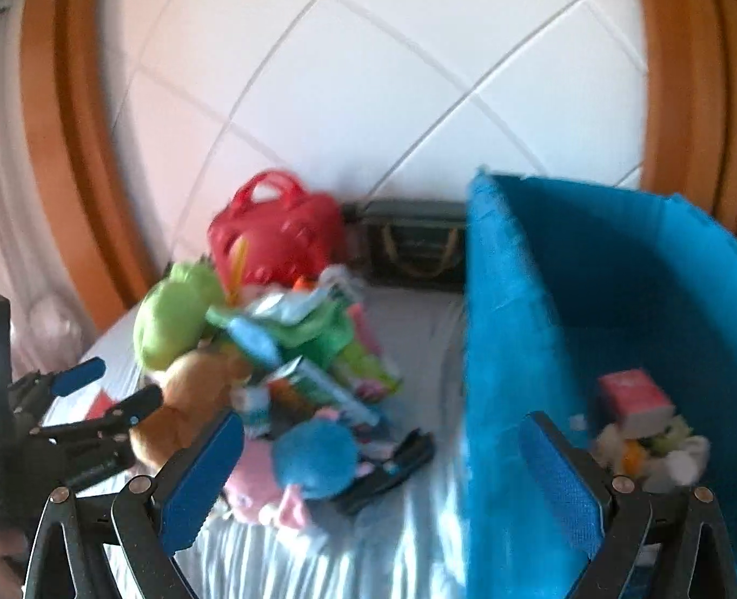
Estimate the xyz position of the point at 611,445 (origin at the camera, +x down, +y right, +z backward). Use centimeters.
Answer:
(19.4, 32.4, -32.6)

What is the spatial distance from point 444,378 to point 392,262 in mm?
307

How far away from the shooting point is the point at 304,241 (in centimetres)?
62.8

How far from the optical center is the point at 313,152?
2.429 ft

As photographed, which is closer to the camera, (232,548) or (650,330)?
(232,548)

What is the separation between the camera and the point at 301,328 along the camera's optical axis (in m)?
0.378

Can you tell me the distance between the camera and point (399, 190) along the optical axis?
0.761 metres

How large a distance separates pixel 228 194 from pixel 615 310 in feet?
3.219

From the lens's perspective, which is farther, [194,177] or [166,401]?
[194,177]

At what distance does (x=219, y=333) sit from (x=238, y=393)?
0.111 meters

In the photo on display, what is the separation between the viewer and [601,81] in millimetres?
499

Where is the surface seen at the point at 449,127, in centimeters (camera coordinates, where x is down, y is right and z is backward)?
(-38.7, 17.6, -65.8)

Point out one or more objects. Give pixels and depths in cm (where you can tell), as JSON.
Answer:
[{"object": "blue plush", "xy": [316, 458], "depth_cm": 33.9}, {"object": "blue fabric bin", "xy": [513, 325]}, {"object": "brown plush", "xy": [194, 385], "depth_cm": 34.2}, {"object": "pink box", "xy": [635, 393], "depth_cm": 35.7}]

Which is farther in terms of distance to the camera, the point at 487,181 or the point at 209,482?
the point at 487,181

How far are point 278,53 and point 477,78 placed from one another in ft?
1.504

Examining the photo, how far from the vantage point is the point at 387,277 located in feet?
2.428

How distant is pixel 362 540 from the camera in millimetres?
314

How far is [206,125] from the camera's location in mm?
721
